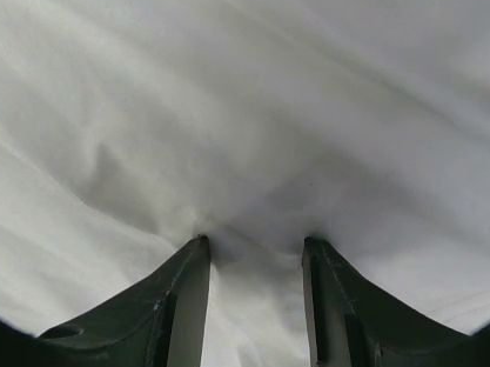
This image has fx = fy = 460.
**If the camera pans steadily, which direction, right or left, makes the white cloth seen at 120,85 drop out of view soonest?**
right

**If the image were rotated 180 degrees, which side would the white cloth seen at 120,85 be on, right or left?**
right

